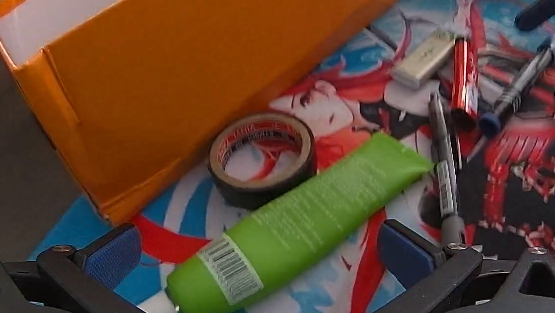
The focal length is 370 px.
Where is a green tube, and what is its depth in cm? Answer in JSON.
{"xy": [291, 233], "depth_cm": 14.8}
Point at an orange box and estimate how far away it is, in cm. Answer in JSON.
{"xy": [173, 29], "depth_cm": 15.5}
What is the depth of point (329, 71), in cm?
24.5
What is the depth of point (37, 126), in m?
0.275
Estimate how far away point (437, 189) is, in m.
0.165
